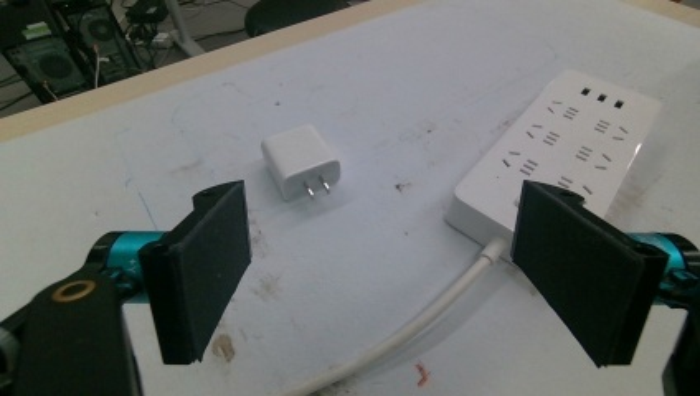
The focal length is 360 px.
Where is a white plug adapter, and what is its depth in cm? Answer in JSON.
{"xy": [302, 160], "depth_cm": 26.6}
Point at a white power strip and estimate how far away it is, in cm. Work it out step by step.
Pixel: (570, 144)
Edges: (513, 126), (606, 210)
Size in the image = sqrt((606 - 513)**2 + (210 - 126)**2) = 125 px
Actual size ~ 9.2 cm
Depth = focal length * actual size / size in the image = 360 * 9.2 / 125 = 26.5 cm
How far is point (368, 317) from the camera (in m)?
0.22
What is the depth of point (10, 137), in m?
0.32
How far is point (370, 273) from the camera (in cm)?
23.8
